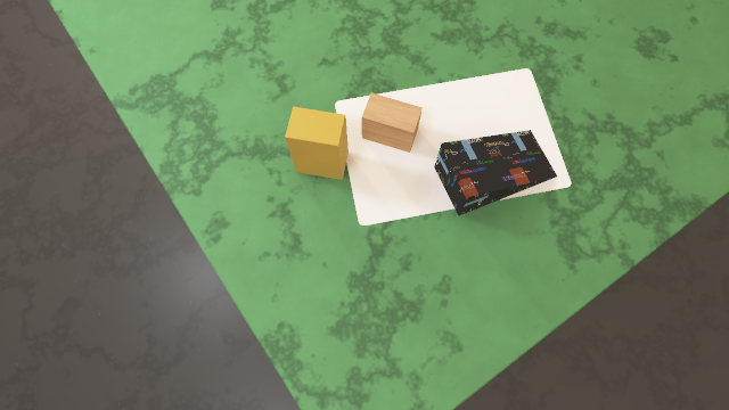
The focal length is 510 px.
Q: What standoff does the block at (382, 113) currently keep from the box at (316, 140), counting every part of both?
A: 3 cm
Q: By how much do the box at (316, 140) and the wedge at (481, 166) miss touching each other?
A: 13 cm
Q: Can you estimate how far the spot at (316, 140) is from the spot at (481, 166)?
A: 23 cm
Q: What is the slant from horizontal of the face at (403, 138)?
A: 90°
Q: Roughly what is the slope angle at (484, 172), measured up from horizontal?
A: 26°
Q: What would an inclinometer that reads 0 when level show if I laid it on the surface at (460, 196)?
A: 90°
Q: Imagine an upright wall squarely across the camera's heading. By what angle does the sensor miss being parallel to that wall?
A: 70°
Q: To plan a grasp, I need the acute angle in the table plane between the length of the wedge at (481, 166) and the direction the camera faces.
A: 68°
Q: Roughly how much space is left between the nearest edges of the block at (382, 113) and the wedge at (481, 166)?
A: 4 cm
